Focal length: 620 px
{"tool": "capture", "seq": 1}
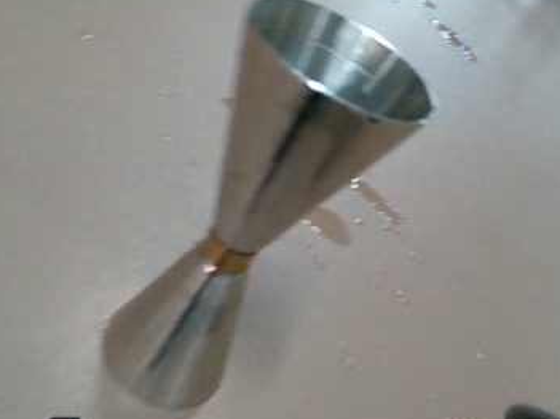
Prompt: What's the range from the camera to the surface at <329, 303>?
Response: 10.3 inches.

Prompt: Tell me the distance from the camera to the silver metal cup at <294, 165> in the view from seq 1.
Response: 5.2 inches.

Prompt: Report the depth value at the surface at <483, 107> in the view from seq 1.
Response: 21.7 inches.

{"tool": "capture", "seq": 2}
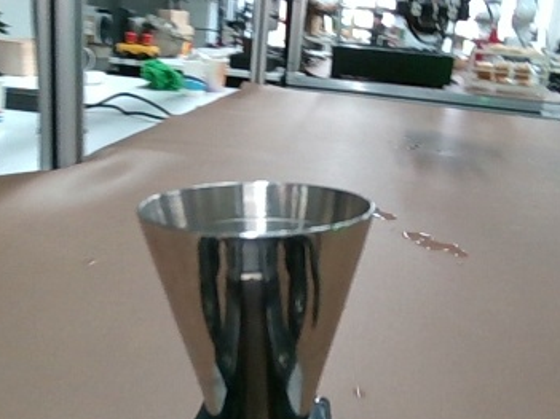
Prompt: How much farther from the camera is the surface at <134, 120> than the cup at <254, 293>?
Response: 43.6 inches.

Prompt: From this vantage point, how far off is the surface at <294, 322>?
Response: 4.1 inches.

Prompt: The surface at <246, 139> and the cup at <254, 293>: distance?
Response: 38.2 inches.

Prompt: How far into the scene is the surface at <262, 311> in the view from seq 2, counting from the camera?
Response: 4.0 inches.

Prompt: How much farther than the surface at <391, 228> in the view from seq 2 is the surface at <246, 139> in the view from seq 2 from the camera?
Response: 15.7 inches.

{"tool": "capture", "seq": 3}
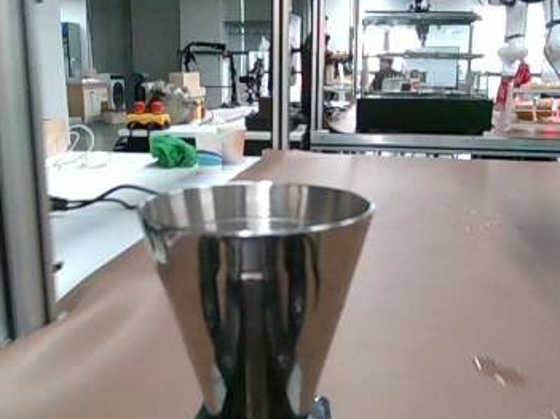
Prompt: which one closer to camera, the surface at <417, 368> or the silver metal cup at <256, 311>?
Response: The silver metal cup at <256, 311>.

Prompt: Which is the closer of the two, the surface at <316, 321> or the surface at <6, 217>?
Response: The surface at <316, 321>.

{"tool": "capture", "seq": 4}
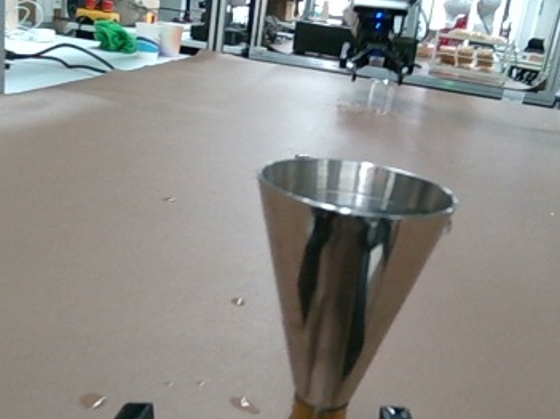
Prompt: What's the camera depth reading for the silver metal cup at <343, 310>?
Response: 5.6 inches.

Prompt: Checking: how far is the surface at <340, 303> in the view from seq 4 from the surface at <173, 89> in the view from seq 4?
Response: 37.7 inches.

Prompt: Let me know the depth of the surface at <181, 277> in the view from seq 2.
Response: 4.1 inches.

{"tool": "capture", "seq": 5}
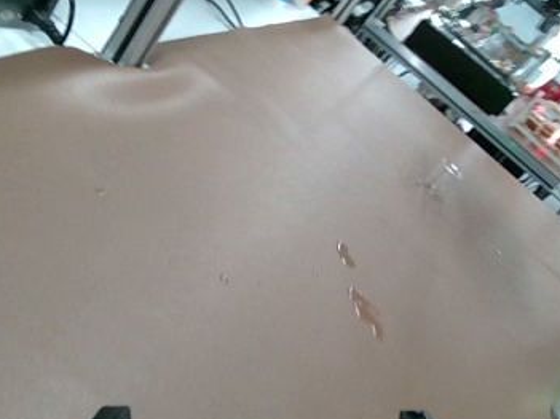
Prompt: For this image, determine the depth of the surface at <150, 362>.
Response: 18.7 inches.

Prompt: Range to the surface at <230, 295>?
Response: 23.4 inches.

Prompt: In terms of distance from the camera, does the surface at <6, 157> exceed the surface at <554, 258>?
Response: No.

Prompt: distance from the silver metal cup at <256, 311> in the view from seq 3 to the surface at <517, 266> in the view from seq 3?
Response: 26.4 inches.

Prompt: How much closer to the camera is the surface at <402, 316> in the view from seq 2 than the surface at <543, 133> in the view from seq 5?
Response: 82.8 inches.

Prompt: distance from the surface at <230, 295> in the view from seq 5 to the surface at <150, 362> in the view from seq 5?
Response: 5.3 inches.

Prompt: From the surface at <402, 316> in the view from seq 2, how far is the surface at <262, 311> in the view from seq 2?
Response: 14.9 inches.

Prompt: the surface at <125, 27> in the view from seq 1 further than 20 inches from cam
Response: No.

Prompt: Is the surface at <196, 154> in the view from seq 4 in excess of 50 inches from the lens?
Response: No.

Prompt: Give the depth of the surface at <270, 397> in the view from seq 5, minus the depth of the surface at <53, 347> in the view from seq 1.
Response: 13.3 inches.

